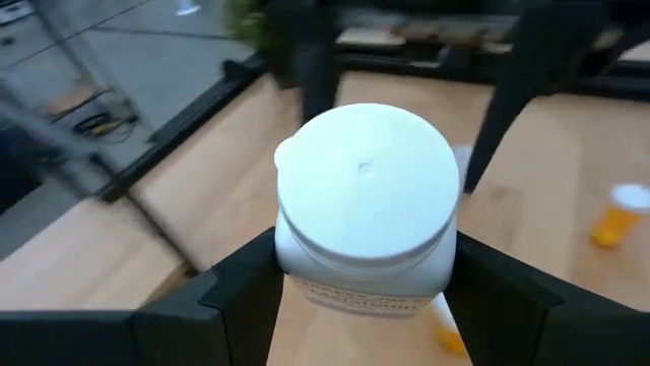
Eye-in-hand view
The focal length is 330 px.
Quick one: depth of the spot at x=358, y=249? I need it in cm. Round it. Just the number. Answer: 7
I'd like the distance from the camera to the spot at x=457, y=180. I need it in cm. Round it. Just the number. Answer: 7
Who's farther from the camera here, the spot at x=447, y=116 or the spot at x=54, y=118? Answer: spot at x=54, y=118
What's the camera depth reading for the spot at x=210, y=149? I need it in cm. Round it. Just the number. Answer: 52
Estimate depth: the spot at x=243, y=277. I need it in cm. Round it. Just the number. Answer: 7
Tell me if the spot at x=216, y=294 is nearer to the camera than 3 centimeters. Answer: no
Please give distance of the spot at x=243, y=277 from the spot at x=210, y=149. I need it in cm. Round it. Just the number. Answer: 48
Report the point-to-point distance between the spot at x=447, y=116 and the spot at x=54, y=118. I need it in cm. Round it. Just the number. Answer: 274
